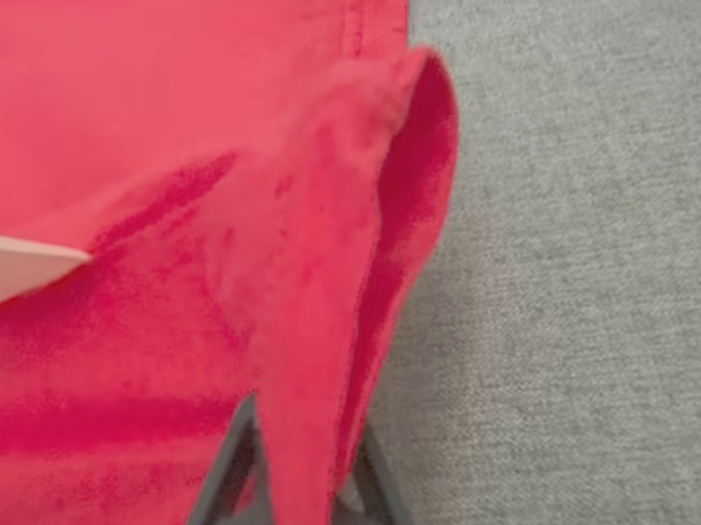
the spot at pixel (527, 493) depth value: 12.6 cm.
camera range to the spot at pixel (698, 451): 12.6 cm.
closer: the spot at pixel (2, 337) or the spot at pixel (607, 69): The spot at pixel (2, 337).
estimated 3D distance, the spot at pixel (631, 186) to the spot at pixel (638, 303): 3.1 cm.
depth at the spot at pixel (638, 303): 14.8 cm.
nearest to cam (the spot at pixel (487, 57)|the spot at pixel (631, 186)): The spot at pixel (631, 186).
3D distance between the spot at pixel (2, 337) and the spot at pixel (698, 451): 13.1 cm.
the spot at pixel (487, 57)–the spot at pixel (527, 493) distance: 12.0 cm.
